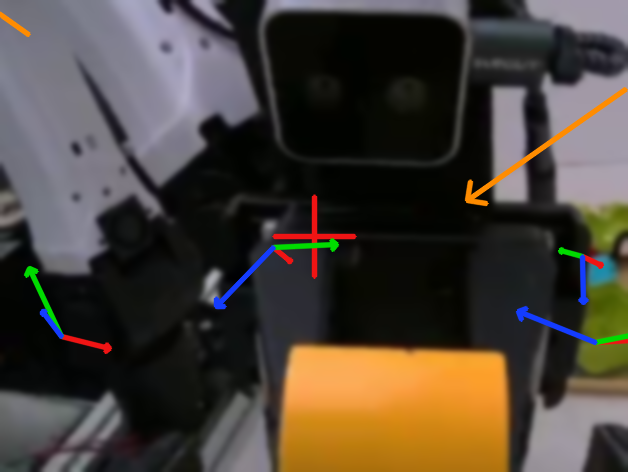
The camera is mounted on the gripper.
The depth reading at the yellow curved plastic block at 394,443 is 3.4 inches.
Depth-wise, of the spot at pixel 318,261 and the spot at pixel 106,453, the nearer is the spot at pixel 318,261.
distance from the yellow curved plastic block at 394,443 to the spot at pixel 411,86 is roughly 3.0 inches
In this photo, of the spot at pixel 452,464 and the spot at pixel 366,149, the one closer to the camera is the spot at pixel 452,464.
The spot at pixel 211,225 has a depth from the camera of 11.1 inches.
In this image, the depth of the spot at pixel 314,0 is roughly 4.9 inches.
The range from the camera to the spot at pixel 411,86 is 5.3 inches.
